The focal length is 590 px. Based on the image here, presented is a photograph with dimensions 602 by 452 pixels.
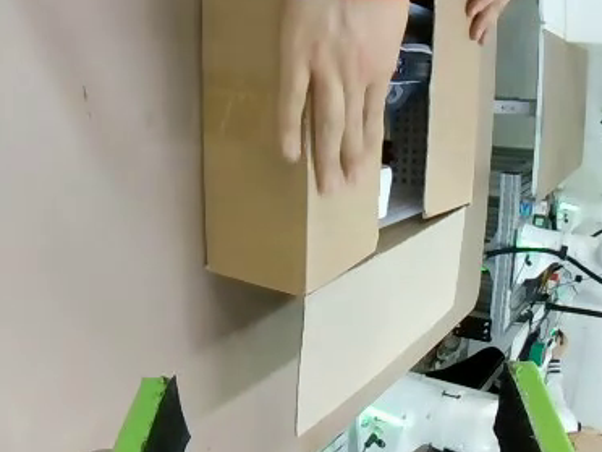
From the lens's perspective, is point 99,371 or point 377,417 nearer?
point 99,371

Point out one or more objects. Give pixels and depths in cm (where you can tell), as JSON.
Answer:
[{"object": "perforated tray", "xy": [408, 140], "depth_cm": 56.8}, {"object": "white pack", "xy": [381, 191]}]

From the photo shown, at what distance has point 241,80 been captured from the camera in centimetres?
40.7

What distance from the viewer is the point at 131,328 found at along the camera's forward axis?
0.410 meters

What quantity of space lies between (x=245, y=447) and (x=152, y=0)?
414 mm

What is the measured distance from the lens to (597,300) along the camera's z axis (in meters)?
2.738

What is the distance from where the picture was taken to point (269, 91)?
0.394m

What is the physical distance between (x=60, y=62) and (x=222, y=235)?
7.16 inches

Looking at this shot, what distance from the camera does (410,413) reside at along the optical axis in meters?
1.014

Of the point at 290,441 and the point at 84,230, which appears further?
the point at 290,441

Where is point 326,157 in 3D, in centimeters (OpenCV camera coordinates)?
(1.7, -4.5, 38.5)

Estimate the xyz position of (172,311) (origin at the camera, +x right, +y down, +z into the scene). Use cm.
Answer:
(-9.9, 6.6, 44.3)

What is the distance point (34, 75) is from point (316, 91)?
175 millimetres

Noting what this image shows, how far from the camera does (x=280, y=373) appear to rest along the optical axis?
0.579 metres

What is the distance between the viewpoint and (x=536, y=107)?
6.257 feet

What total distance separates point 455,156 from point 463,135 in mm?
28

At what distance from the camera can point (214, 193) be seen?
44.4cm

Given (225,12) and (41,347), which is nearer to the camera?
(41,347)
